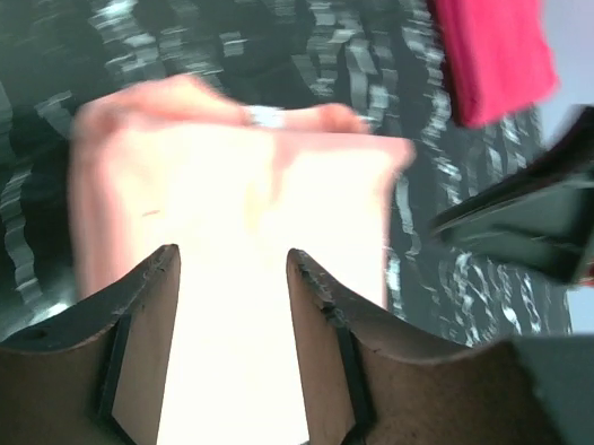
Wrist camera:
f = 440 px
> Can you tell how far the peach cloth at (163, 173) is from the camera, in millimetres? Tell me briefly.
The camera is 228 mm from the peach cloth at (163, 173).
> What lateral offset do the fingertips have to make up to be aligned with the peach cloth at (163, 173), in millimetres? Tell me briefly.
Probably 38 mm to the left.
